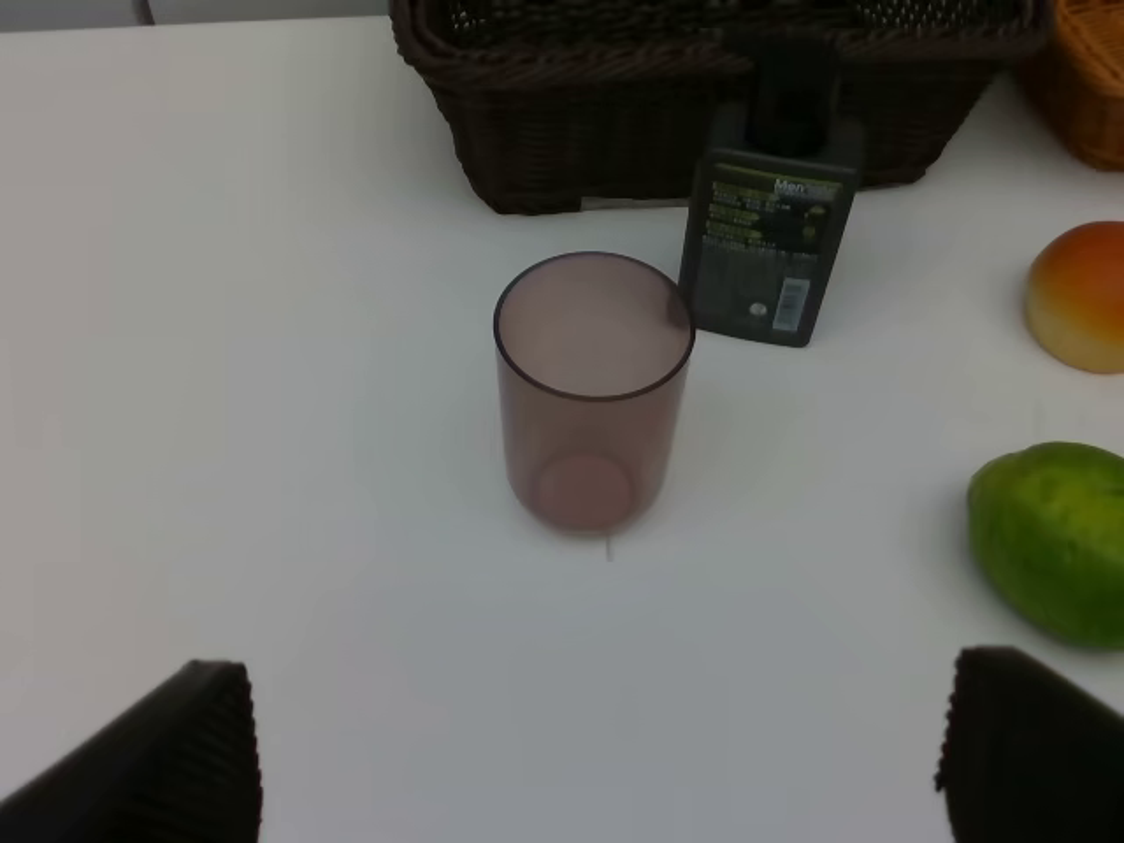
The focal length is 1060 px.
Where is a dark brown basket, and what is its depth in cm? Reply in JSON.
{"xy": [578, 106], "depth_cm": 46.7}
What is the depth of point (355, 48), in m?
0.61
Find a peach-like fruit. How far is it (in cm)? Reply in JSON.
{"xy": [1077, 297], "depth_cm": 46.5}
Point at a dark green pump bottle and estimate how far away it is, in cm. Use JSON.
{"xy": [775, 230], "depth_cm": 43.1}
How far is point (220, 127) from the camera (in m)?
0.56
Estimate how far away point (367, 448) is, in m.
0.44
